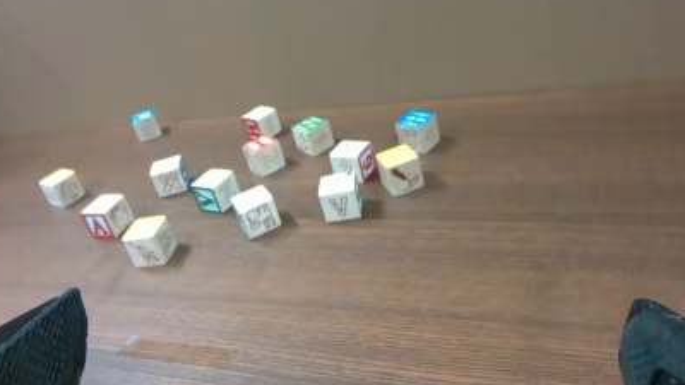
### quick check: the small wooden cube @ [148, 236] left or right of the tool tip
From what I can see, left.

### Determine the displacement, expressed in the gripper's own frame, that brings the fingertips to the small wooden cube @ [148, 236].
The gripper should go 6.7 inches to the left, 7.9 inches down and 11.7 inches forward.

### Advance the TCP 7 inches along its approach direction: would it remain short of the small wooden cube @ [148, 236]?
Yes.

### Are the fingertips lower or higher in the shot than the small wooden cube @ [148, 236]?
In the shot, the fingertips appear lower than the small wooden cube @ [148, 236].

